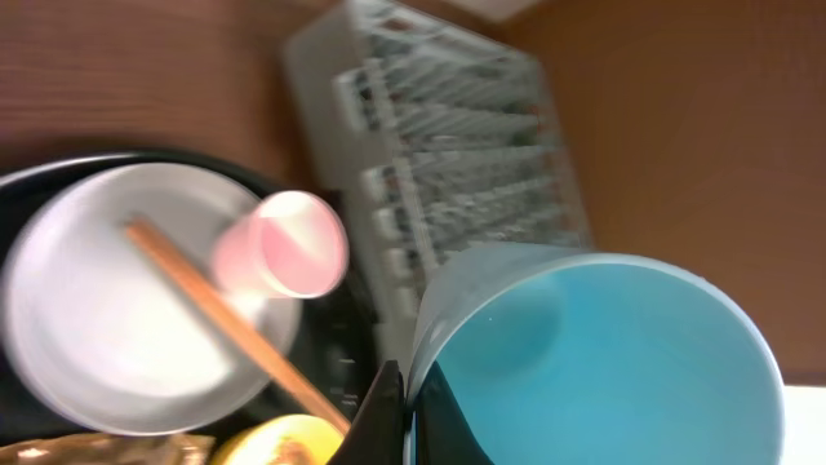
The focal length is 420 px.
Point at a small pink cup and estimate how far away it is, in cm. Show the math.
Location: (279, 256)
Endpoints: (217, 244), (346, 244)
Span in pixels = 346 - 217 = 129 px
Physical span: about 9.8 cm
Depth = focal length * physical span / span in pixels = 420 * 9.8 / 129 = 31.9 cm
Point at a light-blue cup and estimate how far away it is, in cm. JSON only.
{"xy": [603, 357], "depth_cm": 13.0}
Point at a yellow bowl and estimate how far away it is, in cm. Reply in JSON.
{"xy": [302, 434], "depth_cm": 33.4}
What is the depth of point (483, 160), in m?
0.657
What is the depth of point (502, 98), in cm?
69.3
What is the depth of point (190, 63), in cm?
35.9
